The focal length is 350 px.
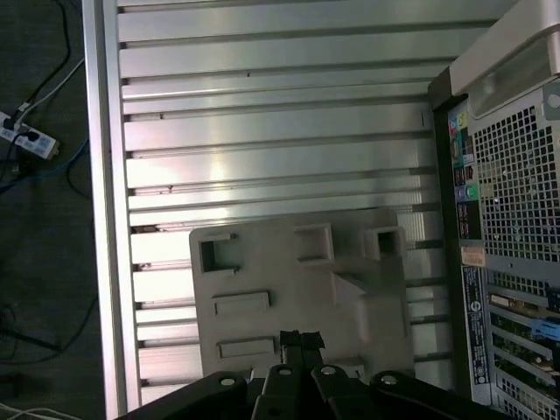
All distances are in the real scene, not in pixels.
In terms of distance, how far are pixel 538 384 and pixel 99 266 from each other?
41.6 cm

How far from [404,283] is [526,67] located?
21.6 cm

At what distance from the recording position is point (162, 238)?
363 mm

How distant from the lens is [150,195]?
0.36 m

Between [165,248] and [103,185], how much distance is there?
9.3cm

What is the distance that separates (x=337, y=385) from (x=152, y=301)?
0.975 feet

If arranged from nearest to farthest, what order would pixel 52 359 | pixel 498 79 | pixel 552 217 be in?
pixel 552 217
pixel 498 79
pixel 52 359

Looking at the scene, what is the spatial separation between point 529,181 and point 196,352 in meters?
0.33

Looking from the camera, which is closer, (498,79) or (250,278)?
(498,79)

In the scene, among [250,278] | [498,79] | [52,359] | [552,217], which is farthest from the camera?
[52,359]

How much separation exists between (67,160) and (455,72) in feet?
4.09

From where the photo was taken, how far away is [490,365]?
1.122ft

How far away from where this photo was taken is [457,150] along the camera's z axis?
1.113 ft

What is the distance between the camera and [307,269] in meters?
0.36

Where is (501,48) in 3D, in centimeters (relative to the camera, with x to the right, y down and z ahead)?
(16.2, -12.1, 24.8)

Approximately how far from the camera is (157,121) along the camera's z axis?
0.37 metres

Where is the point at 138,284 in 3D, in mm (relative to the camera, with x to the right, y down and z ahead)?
(-146, 73, 360)

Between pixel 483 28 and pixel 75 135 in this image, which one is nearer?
pixel 483 28

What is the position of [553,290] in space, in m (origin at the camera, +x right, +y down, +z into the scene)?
(0.187, 0.052, 0.233)

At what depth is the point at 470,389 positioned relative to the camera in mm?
347

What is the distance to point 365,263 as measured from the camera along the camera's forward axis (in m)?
0.36

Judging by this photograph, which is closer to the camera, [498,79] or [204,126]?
[498,79]

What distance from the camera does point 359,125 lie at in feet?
1.22
